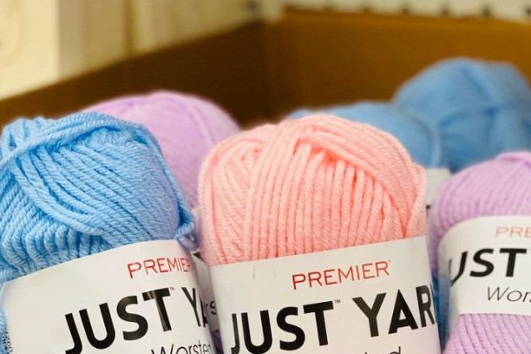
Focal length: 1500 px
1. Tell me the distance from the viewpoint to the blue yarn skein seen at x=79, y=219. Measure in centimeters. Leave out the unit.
49.4
